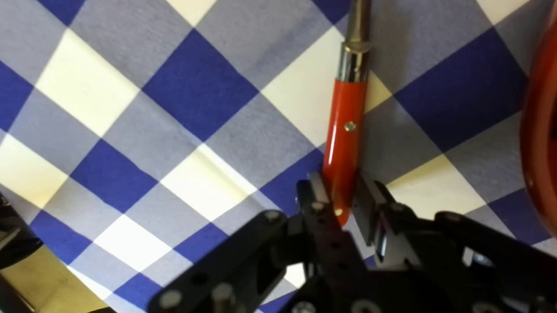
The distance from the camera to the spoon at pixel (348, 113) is 142 millimetres.
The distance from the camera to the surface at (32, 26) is 149 millimetres.
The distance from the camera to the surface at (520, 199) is 168 millimetres.
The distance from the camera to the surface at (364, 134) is 160 millimetres.
